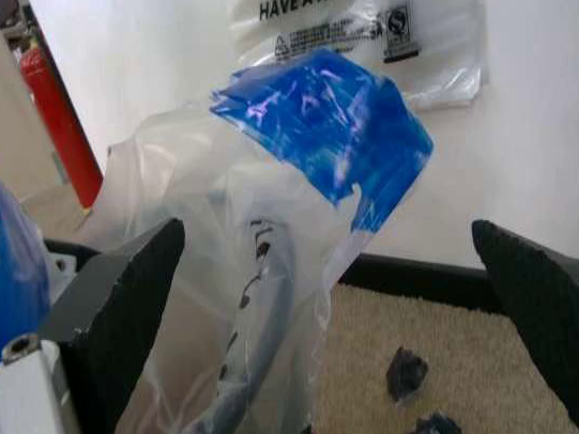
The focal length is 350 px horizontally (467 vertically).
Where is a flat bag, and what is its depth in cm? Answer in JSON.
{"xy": [369, 18], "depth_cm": 38.3}
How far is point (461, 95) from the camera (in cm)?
37.6
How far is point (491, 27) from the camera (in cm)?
34.4
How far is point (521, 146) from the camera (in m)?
0.371
